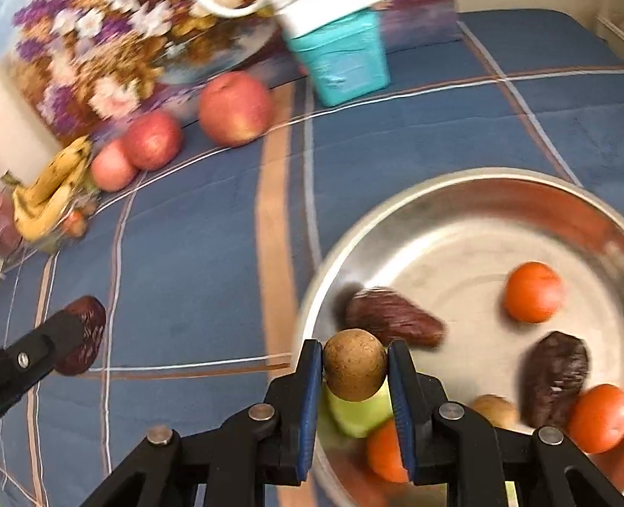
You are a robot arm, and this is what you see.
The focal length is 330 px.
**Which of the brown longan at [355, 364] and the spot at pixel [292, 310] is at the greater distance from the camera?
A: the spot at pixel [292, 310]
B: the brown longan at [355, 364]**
A

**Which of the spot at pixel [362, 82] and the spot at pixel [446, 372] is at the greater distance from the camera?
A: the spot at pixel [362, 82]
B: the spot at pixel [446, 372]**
A

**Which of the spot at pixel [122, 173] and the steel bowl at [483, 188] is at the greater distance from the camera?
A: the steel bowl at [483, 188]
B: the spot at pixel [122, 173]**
B

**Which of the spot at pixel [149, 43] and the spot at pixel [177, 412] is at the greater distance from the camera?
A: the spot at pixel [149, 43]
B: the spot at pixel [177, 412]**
A

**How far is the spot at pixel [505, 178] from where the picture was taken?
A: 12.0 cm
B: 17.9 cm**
B

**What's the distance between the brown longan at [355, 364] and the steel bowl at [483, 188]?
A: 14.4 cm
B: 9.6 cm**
A

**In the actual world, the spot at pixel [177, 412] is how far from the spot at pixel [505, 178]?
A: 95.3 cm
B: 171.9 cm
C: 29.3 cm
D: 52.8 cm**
C

